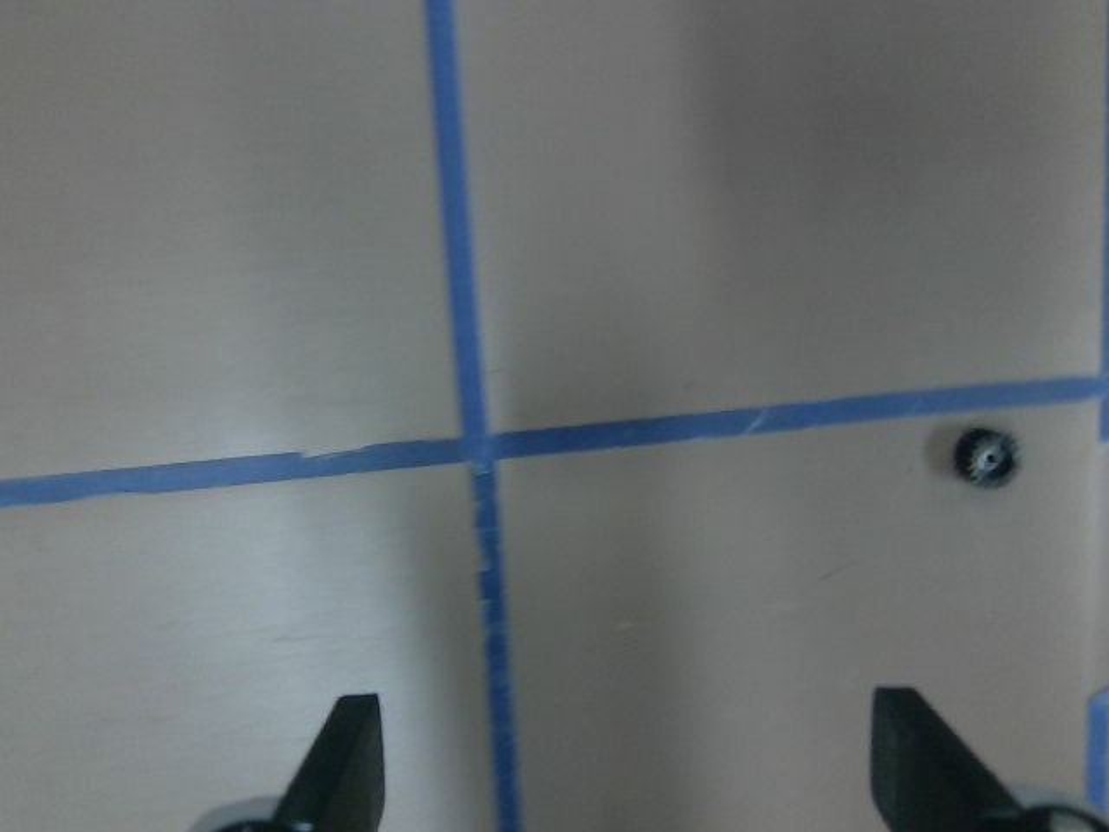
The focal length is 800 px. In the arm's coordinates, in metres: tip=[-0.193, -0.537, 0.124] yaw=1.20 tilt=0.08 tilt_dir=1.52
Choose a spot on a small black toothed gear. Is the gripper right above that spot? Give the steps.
Small black toothed gear: at (988, 455)
Where the gripper would land: (569, 543)
Error right in the image ≈ 0.158 m
Error up in the image ≈ 0.028 m
Image right, in the arm's axes = (cos(yaw), sin(yaw)) = (cos(1.20), sin(1.20)) = (0.362, 0.932)
Image up, in the arm's axes = (-sin(yaw), cos(yaw)) = (-0.932, 0.362)
Move = error right * image right + error up * image up = 0.158 * (0.362, 0.932) + 0.028 * (-0.932, 0.362) = (0.031, 0.157) m
Target = tip + move = (-0.193, -0.537) + (0.031, 0.157) = (-0.162, -0.380) m
Distance to move = sqrt(0.031^2 + 0.157^2) = 0.160 m
Lined up (within 0.02 m)? 0.160 >= 0.02, so no
